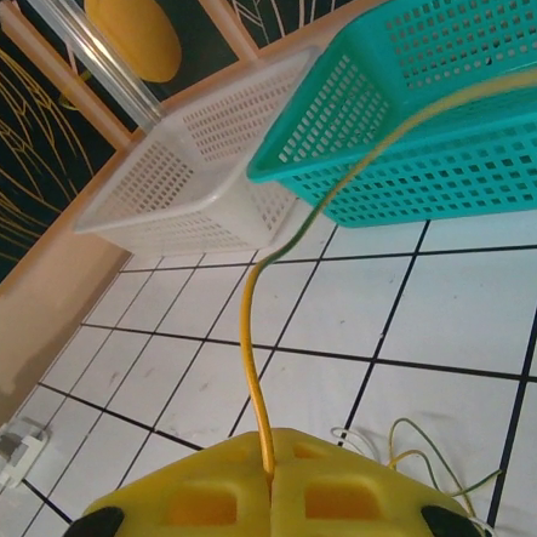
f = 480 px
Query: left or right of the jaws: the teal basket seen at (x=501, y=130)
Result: right
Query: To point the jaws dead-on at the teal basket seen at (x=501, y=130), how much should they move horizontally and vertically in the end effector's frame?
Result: 13.9 cm right and 2.7 cm up
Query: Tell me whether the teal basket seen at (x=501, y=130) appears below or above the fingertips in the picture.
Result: above
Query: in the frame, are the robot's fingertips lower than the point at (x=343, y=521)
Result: no
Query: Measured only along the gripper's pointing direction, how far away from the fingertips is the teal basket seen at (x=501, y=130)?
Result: 22.0 cm
